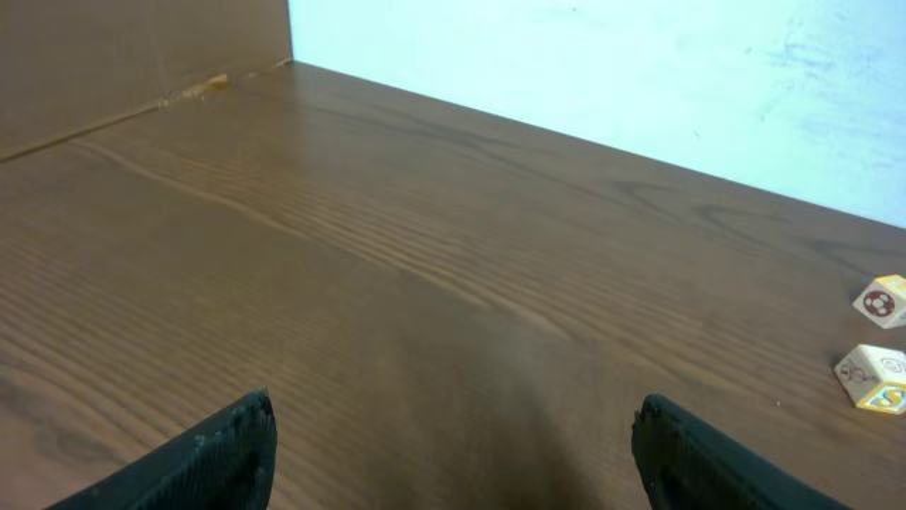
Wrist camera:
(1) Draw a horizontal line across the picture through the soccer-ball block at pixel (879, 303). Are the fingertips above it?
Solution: no
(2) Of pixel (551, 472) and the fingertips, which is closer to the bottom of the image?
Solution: pixel (551, 472)
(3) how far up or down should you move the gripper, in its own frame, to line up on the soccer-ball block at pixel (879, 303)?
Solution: down by 12.5 centimeters
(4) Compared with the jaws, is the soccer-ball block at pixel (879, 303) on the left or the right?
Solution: right
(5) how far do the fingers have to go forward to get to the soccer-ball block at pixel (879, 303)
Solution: approx. 24.4 centimeters
